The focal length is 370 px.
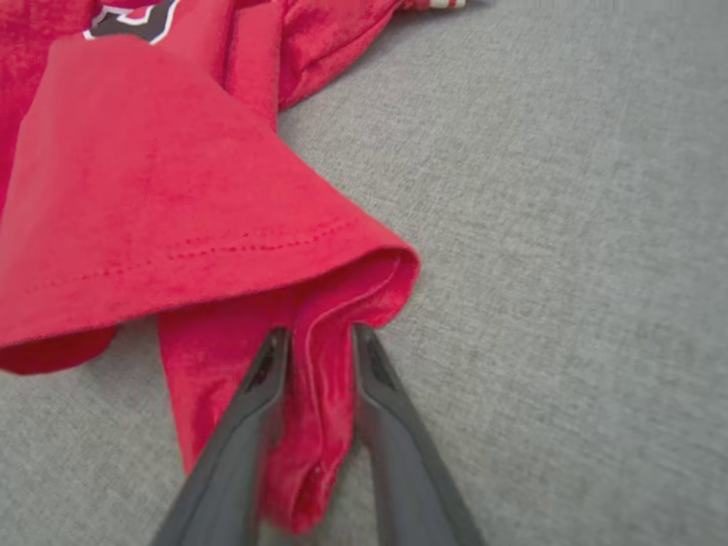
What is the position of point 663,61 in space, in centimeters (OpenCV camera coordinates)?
(10.6, -7.5, 14.1)

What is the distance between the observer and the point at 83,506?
0.262 feet

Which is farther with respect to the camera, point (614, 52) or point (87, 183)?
point (614, 52)

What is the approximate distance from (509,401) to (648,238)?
0.188ft

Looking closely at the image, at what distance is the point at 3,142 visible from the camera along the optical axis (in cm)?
12.5

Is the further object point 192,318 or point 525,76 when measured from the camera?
point 525,76

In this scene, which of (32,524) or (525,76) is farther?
(525,76)

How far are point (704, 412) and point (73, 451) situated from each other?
0.469 ft

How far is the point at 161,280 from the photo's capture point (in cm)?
7.1

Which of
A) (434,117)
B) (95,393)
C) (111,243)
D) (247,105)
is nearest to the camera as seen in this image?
(111,243)

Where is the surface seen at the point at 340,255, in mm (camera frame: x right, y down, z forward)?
(-5, -4, 82)

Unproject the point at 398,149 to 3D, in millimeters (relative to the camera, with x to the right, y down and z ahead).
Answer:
(11, -42, 129)

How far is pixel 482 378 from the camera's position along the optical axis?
3.40 inches

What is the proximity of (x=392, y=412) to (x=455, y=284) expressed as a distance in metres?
0.04

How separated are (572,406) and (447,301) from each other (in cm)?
3.4

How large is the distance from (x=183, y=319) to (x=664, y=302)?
0.11 m

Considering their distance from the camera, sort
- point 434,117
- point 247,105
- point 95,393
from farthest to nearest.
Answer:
point 434,117 → point 247,105 → point 95,393

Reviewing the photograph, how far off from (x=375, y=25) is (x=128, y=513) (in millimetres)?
183

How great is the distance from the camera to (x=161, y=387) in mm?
92

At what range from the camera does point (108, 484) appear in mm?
82

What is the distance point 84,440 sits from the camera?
8.7cm

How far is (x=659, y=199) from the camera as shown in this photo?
109 millimetres

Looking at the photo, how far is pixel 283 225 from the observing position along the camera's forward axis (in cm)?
8.3
